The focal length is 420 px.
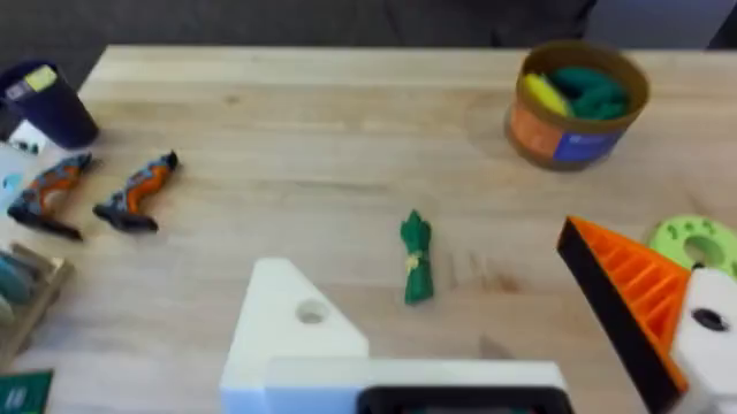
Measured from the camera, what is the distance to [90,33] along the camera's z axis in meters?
2.393

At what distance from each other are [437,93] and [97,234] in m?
0.477

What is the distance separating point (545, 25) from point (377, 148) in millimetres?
986

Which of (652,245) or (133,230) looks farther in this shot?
(133,230)

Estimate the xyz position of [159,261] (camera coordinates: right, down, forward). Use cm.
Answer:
(-23.3, 5.7, 47.4)

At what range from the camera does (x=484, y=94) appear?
23.54 inches

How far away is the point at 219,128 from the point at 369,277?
0.310 meters

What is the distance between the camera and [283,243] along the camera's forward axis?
0.479 meters

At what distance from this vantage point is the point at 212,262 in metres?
0.471

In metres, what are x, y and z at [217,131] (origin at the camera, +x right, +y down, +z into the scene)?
(-0.206, -0.111, 0.582)

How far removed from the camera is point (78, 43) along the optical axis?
92.66 inches

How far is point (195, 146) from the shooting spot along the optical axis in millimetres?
568

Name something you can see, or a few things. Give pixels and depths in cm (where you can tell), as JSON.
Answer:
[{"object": "bare white holder", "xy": [301, 328]}, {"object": "green vegetable", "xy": [417, 259], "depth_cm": 43.6}]

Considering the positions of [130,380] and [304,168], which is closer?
[130,380]

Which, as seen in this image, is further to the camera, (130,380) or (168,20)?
(168,20)

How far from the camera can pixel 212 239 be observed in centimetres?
48.7

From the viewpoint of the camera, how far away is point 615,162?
0.520 metres

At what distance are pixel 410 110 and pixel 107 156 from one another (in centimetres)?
41.6
